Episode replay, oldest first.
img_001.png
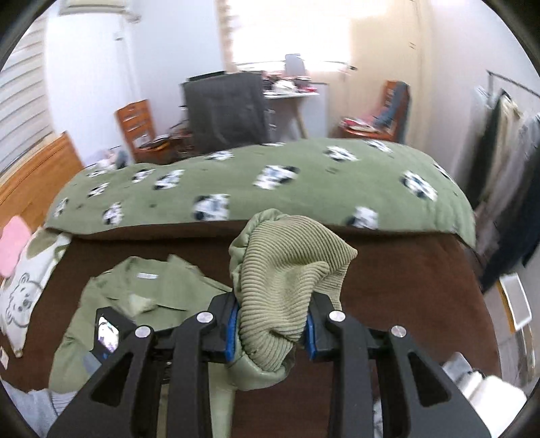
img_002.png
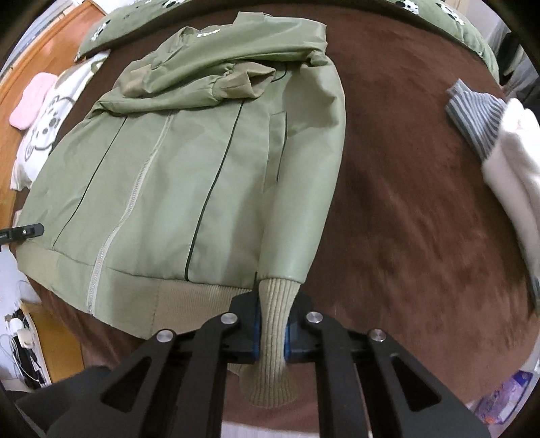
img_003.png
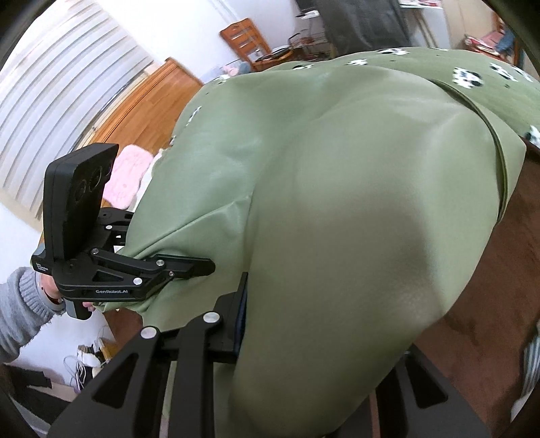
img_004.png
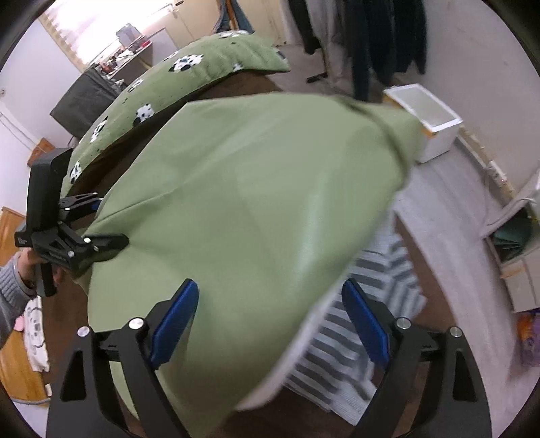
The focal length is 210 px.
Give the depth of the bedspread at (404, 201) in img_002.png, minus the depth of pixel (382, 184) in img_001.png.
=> -27.9 centimetres.
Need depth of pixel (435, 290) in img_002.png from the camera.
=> 19.2 centimetres.
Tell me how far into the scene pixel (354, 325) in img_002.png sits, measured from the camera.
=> 19.0 centimetres.
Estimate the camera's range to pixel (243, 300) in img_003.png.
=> 9.1 centimetres.
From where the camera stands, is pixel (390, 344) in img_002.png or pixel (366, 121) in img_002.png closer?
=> Pixel (390, 344) in img_002.png.
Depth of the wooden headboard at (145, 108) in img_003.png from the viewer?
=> 89.0 centimetres.
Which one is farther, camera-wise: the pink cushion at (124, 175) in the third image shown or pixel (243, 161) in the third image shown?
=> The pink cushion at (124, 175) in the third image shown.
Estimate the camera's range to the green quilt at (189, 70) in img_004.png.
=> 48.7 centimetres.
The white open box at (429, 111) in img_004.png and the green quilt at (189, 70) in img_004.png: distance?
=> 99.3 centimetres.
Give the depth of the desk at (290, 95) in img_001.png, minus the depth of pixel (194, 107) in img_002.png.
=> 91.9 centimetres.
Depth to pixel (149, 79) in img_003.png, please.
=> 86.0 centimetres.
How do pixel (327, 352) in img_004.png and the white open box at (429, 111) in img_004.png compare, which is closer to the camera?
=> Pixel (327, 352) in img_004.png.
